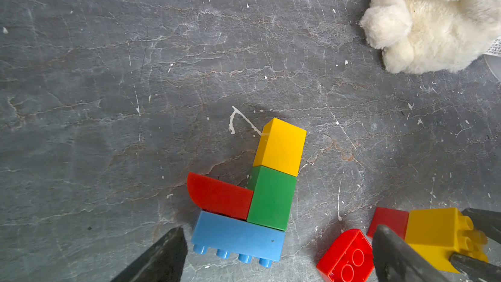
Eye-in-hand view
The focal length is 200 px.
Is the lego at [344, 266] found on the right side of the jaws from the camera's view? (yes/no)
Yes.
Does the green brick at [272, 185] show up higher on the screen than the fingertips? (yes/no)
Yes.
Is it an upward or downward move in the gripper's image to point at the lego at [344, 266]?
down
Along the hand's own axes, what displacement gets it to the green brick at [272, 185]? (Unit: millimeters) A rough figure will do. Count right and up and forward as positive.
[-5, -20, 58]
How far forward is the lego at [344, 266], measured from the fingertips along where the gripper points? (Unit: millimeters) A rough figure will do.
41
